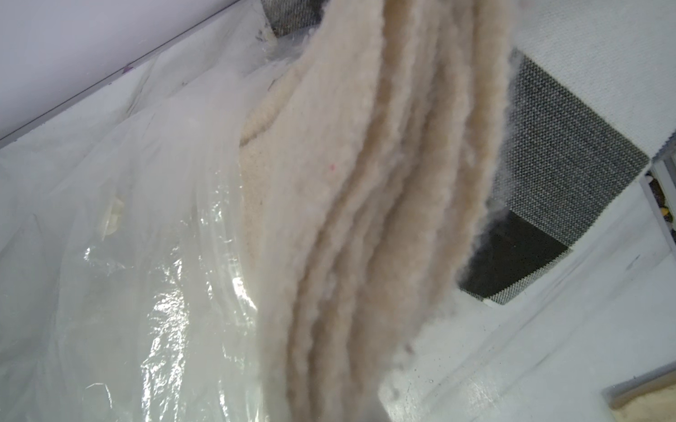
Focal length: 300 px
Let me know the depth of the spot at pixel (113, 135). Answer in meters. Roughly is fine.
0.36m.

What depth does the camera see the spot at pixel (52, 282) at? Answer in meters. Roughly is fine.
0.38m.

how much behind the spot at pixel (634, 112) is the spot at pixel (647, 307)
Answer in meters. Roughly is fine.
0.09m.

